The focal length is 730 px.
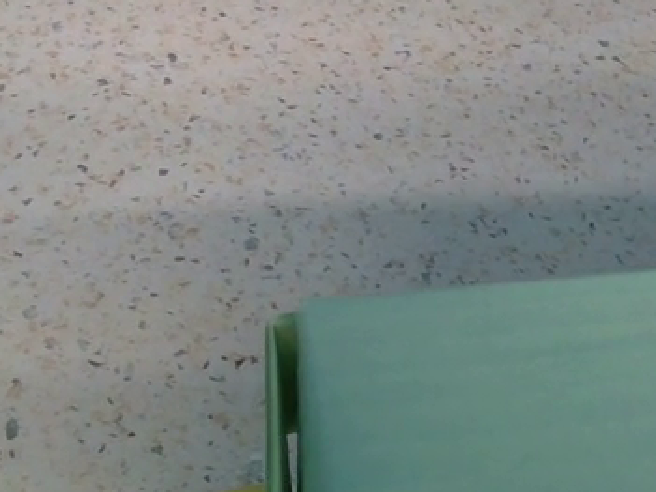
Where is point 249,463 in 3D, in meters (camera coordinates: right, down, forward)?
(-0.021, 0.056, 0.187)

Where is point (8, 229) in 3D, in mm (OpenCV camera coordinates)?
(-97, -5, 216)

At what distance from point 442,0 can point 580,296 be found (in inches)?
10.00

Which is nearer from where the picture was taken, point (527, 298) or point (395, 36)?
point (527, 298)

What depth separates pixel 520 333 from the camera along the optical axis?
63 millimetres

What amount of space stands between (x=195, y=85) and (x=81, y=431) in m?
0.128

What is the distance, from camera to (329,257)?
0.737 feet

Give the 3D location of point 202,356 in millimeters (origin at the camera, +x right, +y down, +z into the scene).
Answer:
(-35, 31, 201)

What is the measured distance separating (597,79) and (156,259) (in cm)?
18.2

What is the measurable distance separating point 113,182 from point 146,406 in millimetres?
77

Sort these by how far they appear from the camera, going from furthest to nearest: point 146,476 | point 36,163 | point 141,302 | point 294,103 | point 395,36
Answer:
point 395,36
point 294,103
point 36,163
point 141,302
point 146,476

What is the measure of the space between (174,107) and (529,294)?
20.3cm

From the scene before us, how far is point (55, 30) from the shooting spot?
0.262m

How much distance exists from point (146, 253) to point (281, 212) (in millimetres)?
44

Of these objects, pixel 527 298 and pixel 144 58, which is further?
pixel 144 58

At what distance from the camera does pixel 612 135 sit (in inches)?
10.57

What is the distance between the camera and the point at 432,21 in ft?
0.952

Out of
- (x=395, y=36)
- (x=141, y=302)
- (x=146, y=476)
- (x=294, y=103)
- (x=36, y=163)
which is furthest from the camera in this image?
(x=395, y=36)

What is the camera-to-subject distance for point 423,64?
0.276 metres

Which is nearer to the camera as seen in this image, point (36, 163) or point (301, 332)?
point (301, 332)

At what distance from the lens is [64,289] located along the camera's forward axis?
0.207 metres

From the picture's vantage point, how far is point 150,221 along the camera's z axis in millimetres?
223

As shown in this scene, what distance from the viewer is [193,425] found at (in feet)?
0.625
